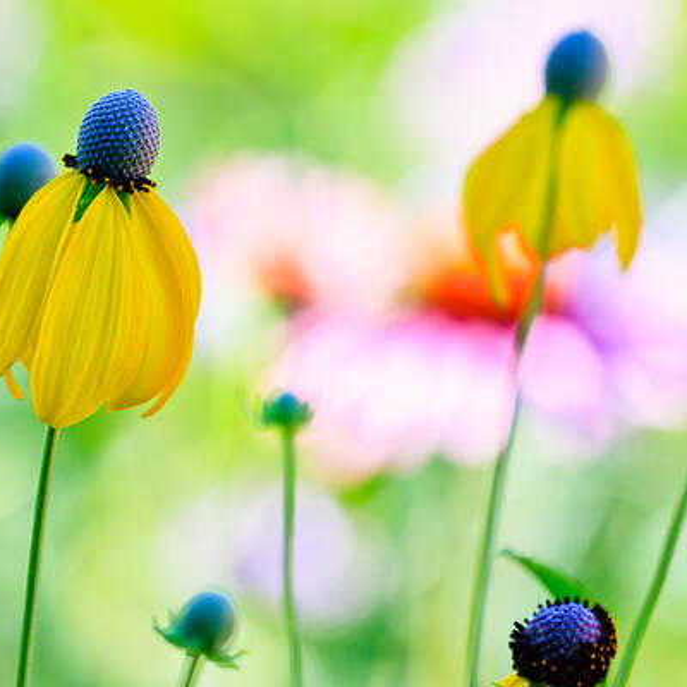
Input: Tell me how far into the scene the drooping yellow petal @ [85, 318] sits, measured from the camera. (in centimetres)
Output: 32.5
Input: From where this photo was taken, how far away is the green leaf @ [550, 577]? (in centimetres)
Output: 35.3
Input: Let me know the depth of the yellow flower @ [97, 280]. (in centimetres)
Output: 32.9
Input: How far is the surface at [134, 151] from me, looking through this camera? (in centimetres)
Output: 34.8
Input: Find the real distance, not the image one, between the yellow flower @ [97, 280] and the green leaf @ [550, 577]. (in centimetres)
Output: 9.9
